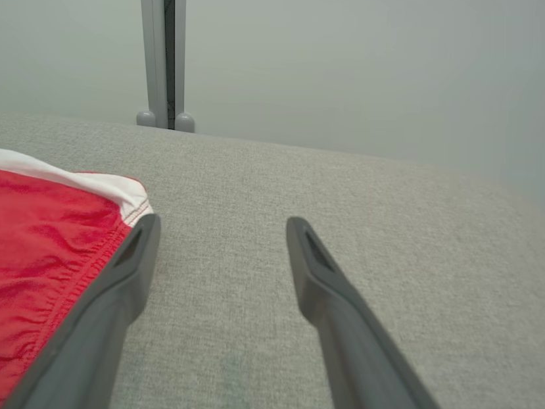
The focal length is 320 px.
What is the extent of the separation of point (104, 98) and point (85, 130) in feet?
1.07

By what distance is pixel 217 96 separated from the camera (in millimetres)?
596

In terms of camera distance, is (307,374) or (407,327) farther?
(407,327)

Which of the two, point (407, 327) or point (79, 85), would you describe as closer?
point (407, 327)

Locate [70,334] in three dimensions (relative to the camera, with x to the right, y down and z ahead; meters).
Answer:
(-0.041, 0.027, 0.059)

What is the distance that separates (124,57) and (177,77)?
97 millimetres

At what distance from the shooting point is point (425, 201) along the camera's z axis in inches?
12.02

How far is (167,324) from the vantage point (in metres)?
0.16

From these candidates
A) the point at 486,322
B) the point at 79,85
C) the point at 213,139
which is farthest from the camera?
the point at 79,85

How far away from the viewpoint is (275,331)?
17.4cm

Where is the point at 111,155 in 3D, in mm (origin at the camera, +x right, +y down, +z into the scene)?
(-147, -45, 274)

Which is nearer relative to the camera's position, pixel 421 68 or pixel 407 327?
pixel 407 327

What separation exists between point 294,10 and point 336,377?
0.56 meters

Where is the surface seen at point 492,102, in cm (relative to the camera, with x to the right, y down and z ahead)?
(38.7, -18.2, 61.6)

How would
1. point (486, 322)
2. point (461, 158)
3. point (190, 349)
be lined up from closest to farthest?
point (190, 349)
point (486, 322)
point (461, 158)

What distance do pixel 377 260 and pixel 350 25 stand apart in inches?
17.45

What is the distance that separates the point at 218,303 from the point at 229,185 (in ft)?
0.38

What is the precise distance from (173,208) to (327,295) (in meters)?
0.18

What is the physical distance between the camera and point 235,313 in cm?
17.7

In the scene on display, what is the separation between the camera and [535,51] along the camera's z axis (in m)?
0.56

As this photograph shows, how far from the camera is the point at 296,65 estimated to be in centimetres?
56.7

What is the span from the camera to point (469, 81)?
59.1 centimetres

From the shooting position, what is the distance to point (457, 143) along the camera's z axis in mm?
668
